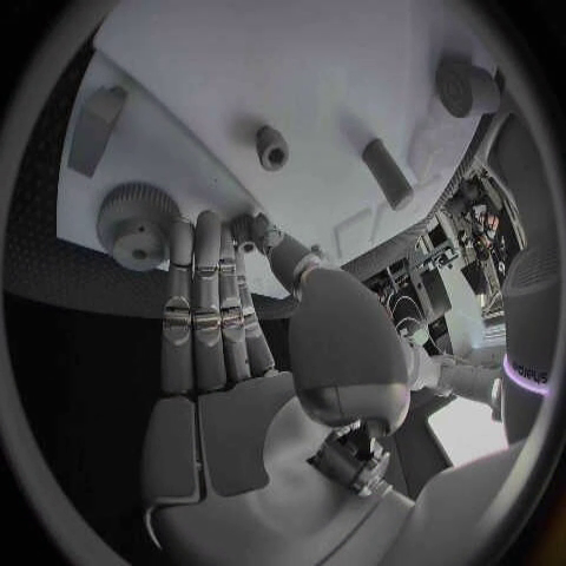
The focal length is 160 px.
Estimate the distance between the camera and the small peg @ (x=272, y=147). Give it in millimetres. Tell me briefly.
Close to 53 mm.
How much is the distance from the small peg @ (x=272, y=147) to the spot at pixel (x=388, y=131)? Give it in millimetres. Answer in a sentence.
I'd say 84 mm.
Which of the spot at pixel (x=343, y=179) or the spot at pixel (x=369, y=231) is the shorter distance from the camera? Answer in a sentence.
That would be the spot at pixel (x=343, y=179).
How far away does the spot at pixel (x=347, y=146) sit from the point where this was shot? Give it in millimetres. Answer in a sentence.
That's 77 mm.
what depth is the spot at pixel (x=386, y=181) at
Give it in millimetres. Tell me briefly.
Maybe 71 mm.
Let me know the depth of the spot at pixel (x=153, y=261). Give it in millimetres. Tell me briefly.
Depth: 90 mm.
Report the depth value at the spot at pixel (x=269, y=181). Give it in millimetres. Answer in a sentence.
I'd say 85 mm.
